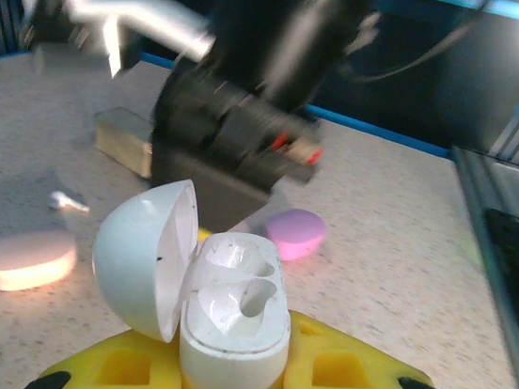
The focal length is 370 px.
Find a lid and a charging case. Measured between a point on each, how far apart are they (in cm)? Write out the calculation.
Lid: pixel (145, 244), depth ~ 6.0 cm
Charging case: pixel (218, 289), depth ~ 6.9 cm
Offset across the image ~ 1.5 cm
Depth offset = 6.9 - 6.0 = 0.9 cm
Total distance = sqrt(offset across the image**2 + depth offset**2) = sqrt(1.5**2 + 0.9**2) = 1.7 cm
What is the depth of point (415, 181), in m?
0.484
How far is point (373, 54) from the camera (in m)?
0.604
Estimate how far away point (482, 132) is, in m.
0.596
